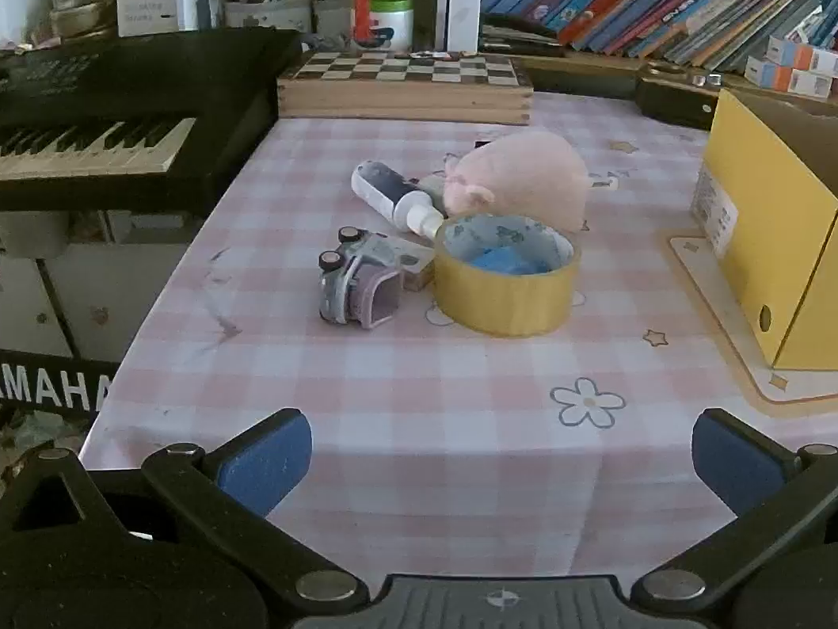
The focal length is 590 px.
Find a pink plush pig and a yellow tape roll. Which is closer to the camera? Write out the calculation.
Pink plush pig: at (531, 173), depth ≈ 42.6 cm
Yellow tape roll: at (488, 302), depth ≈ 34.9 cm
Comparison: 34.9 < 42.6
Closer to the camera: yellow tape roll
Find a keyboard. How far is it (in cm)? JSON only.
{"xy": [145, 123], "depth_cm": 56.0}
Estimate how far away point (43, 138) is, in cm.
53.2
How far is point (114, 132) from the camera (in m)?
0.539
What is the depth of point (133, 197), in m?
0.494
